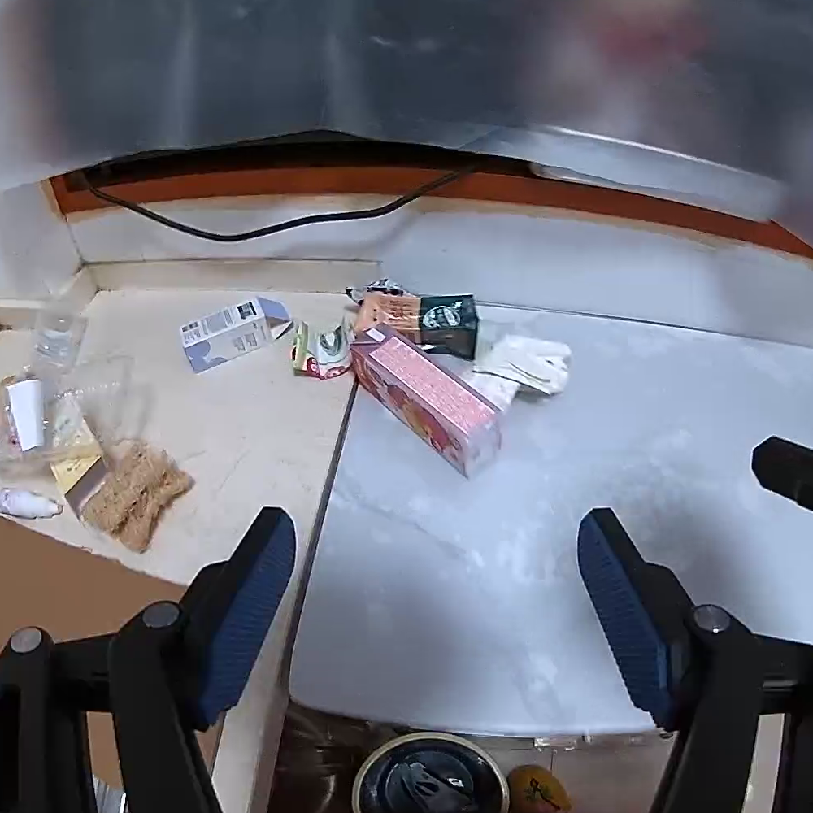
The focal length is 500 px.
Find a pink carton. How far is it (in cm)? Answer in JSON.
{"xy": [462, 427], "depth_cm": 33.4}
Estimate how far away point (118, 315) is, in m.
0.499
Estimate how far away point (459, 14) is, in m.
0.268
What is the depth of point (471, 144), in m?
0.329
